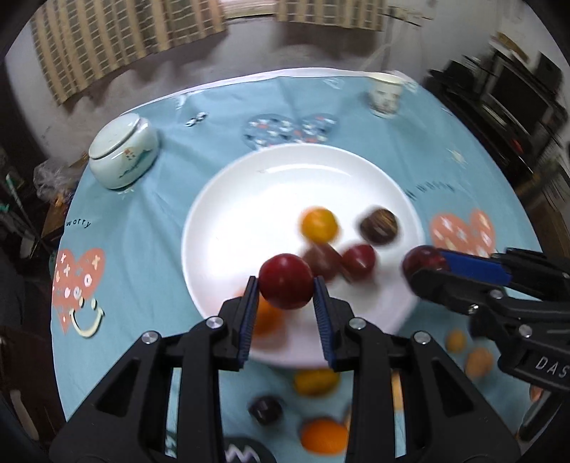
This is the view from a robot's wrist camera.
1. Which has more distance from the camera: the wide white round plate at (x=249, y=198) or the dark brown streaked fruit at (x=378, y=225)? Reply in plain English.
Of the dark brown streaked fruit at (x=378, y=225) and the wide white round plate at (x=249, y=198), the one with the larger depth is the wide white round plate.
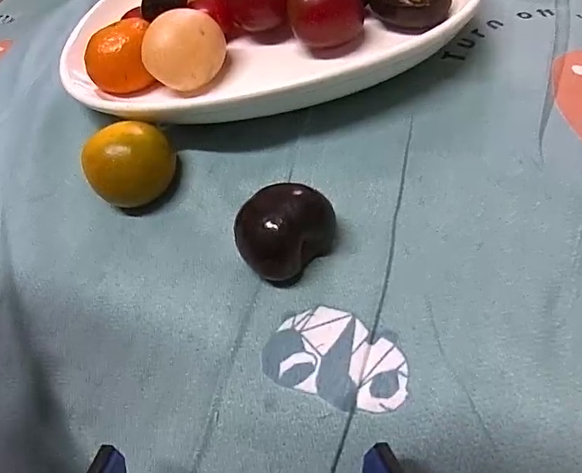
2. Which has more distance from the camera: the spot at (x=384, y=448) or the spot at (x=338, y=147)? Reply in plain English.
Of the spot at (x=338, y=147) and the spot at (x=384, y=448), the one with the larger depth is the spot at (x=338, y=147).
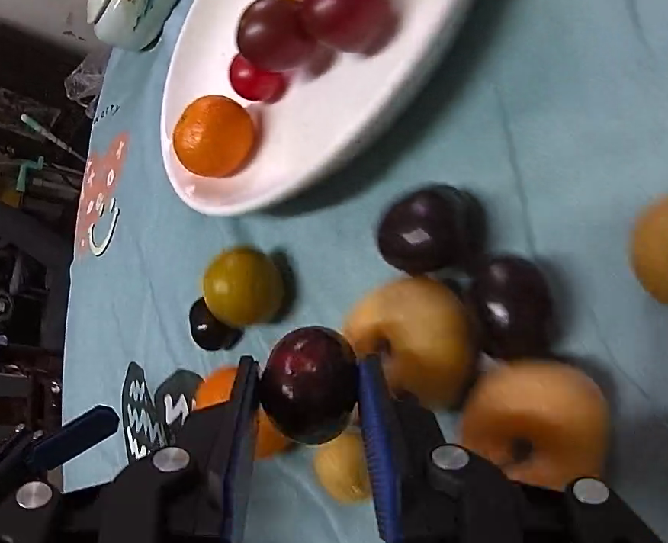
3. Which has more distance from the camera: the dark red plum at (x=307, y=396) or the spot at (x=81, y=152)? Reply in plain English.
Of the spot at (x=81, y=152) and the dark red plum at (x=307, y=396), the one with the larger depth is the spot at (x=81, y=152).
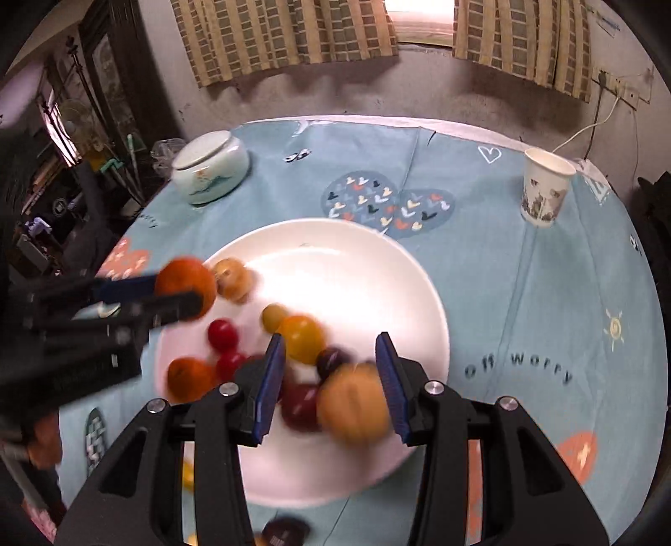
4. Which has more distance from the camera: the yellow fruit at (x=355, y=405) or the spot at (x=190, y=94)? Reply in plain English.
Of the spot at (x=190, y=94) and the yellow fruit at (x=355, y=405), the one with the larger depth is the spot at (x=190, y=94).
